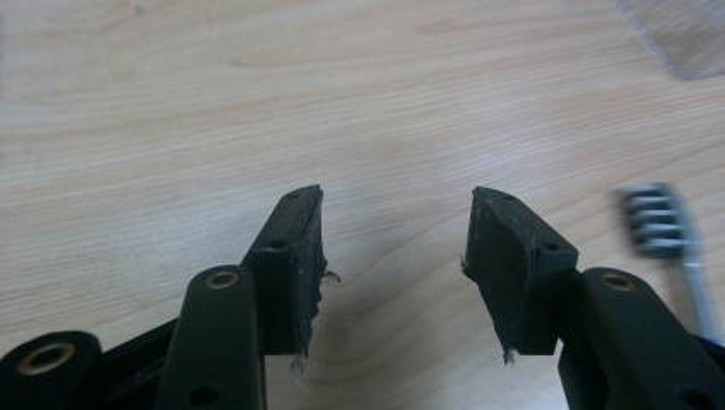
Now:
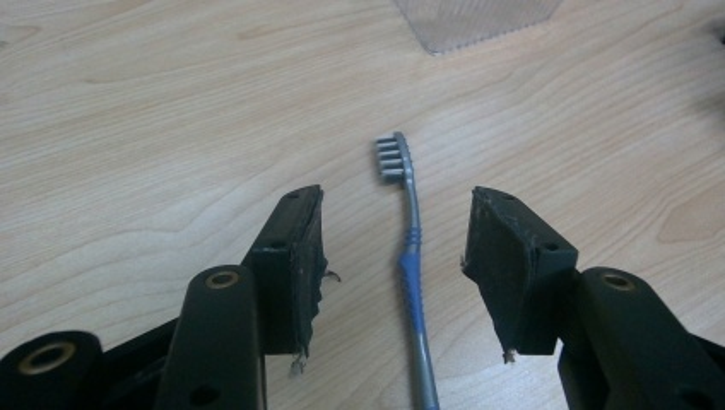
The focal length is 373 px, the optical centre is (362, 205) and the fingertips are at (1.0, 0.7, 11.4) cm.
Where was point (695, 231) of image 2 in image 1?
out of view
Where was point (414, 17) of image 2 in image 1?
[651, 30]
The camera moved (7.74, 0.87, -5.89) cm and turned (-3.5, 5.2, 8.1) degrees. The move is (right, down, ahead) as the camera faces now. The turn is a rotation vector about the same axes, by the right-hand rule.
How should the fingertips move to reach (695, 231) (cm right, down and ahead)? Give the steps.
Match in image 1: out of view, so can't triangulate
Depth ≈ 20.7 cm
Right of the camera ≈ 18.7 cm
Down from the camera ≈ 1.5 cm
From the fingertips = (right, down, depth) − fingertips = (18.7, 1.5, 20.7) − (1.0, 0.7, 11.4) = (17.7, 0.8, 9.3) cm
Between the fingers? no
